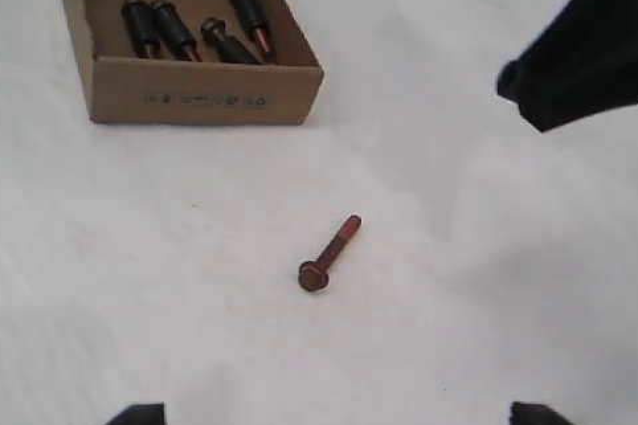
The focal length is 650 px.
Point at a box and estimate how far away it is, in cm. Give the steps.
Position in the image: (205, 92)
Edge pixels: (76, 56), (315, 56)
Size in pixels = 315 - 76 = 239 px
Physical size ≈ 15.3 cm
Distance = focal length · physical size / size in pixels = 650 · 15.3 / 239 = 41.6 cm
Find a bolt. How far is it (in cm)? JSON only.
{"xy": [327, 254], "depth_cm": 40.6}
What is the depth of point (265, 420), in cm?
34.6
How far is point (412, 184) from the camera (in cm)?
48.0
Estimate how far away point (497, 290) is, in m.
0.452
